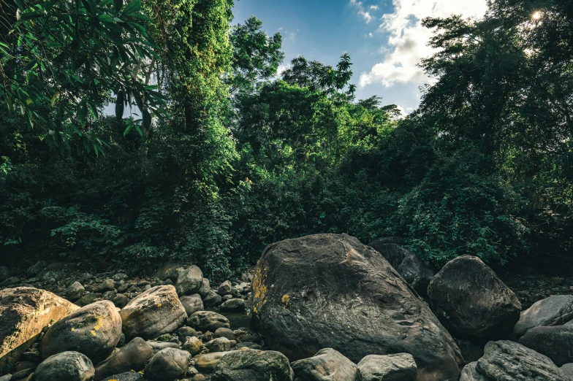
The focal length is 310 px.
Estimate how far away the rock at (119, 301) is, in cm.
628.1
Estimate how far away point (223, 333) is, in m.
5.11
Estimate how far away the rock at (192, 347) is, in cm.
448.4
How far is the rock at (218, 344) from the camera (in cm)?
463.7
